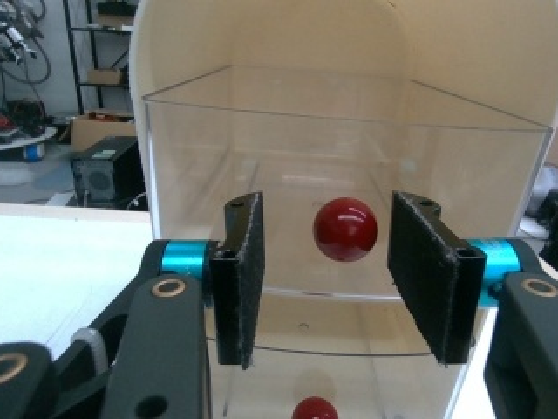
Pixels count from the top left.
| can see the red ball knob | Yes |
